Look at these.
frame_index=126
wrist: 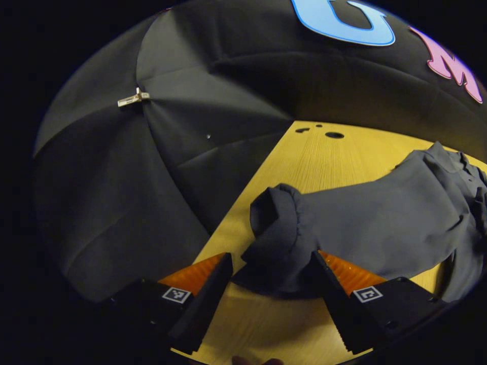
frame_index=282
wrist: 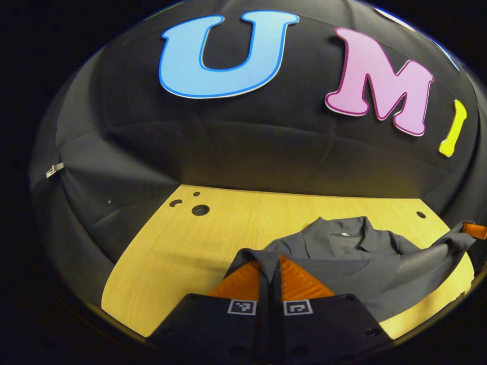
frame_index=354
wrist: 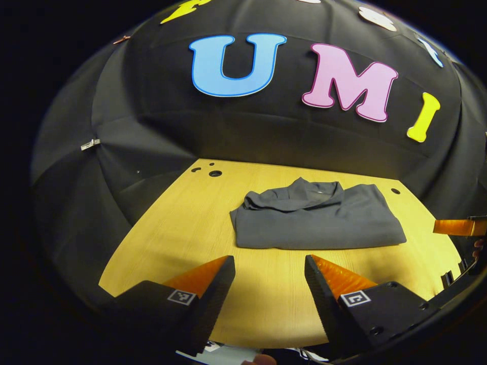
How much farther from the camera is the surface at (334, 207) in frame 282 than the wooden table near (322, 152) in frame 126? 0.13 metres
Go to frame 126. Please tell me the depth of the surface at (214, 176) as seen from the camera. about 0.51 metres
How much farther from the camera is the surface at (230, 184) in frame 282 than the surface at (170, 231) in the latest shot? 0.14 metres
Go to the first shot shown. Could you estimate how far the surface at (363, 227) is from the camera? about 0.14 metres
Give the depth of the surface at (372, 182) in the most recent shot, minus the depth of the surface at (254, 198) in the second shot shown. 0.09 metres
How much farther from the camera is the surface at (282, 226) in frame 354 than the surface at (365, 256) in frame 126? 0.23 metres
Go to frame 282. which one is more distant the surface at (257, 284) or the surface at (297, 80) the surface at (297, 80)
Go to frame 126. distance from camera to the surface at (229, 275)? about 0.13 metres
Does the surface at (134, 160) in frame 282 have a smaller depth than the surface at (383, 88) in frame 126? no
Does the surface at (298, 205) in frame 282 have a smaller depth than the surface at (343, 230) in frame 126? no
